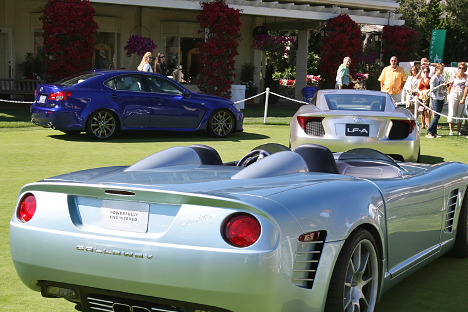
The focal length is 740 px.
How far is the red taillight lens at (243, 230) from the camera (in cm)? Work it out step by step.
Endpoints: (221, 230), (261, 230)
Real size ≈ 18.8 cm
Size in the image = 261 - 221 = 40 px
Depth = focal length * real size / size in the image = 740 * 18.8 / 40 = 347.8 cm
